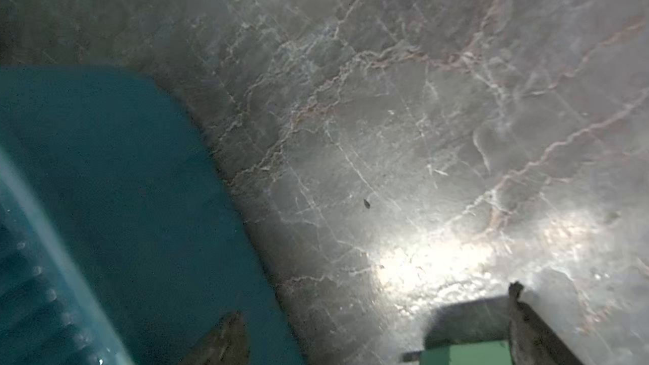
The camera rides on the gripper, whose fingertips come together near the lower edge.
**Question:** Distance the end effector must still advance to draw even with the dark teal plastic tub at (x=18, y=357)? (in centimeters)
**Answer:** ~4.2 cm

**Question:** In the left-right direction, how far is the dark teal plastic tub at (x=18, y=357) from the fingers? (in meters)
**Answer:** 0.175 m to the left

